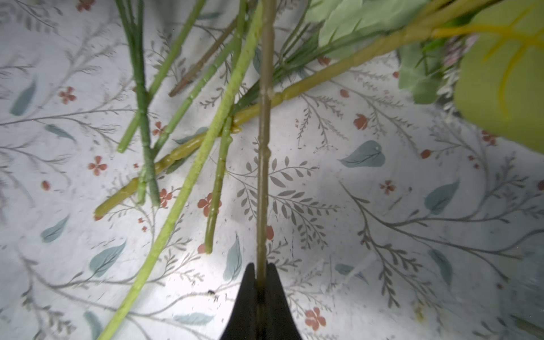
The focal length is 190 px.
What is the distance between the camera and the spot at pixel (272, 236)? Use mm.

Looks like 139 mm.

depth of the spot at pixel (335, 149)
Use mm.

It's about 145 mm away.

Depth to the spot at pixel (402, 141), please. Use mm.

Its depth is about 145 mm.

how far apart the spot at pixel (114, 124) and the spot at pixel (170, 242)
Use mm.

My estimate is 98 mm.

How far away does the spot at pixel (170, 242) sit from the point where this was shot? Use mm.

It's about 140 mm away.

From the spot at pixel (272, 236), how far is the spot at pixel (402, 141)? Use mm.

Approximately 119 mm.

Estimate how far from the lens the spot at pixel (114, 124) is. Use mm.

152 mm from the camera.

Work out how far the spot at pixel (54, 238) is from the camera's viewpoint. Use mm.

Around 143 mm.

